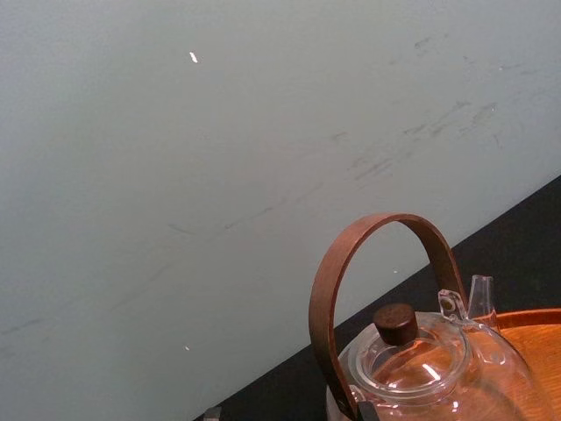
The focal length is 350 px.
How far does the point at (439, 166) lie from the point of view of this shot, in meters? 0.447
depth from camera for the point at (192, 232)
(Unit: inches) 14.8
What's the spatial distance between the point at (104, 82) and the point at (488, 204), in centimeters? 49.2
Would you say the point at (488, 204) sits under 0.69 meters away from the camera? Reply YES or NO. YES
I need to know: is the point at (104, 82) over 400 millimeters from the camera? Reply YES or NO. NO
